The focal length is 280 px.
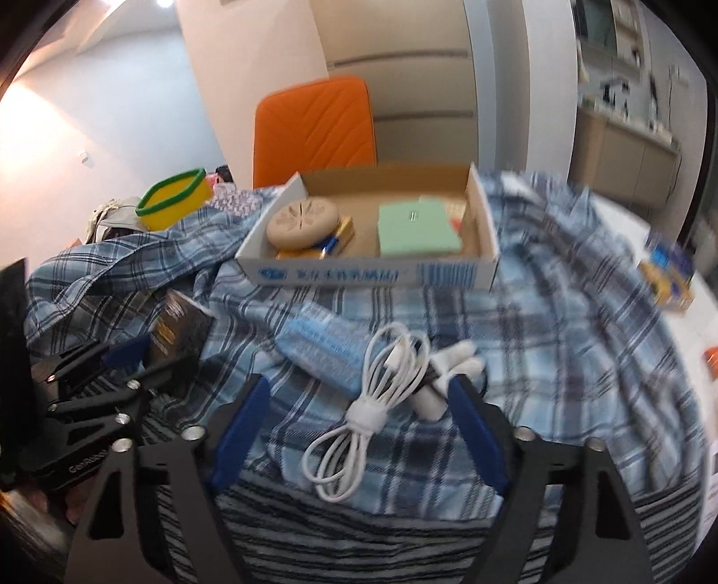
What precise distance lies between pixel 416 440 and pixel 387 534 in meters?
0.060

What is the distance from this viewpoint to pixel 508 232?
0.265 meters

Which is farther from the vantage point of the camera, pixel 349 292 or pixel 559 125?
pixel 559 125

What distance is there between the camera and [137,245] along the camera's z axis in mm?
259

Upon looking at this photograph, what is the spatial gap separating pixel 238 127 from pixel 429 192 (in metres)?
1.600

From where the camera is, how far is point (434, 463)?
0.138 meters

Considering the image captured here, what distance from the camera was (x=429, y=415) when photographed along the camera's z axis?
5.98 inches

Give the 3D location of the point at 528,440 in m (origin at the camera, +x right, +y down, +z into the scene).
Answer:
(0.049, 0.040, 0.061)

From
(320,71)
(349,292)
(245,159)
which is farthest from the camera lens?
(245,159)

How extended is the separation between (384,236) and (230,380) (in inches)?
7.15

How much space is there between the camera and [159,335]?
150 millimetres

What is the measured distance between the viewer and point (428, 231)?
0.236 m

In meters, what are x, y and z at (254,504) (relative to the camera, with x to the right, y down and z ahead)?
(-0.057, 0.109, 0.113)

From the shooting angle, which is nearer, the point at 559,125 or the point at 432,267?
the point at 432,267

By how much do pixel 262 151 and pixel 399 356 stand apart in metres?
0.711

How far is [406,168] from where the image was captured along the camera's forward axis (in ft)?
1.057

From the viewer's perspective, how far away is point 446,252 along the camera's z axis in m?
0.221
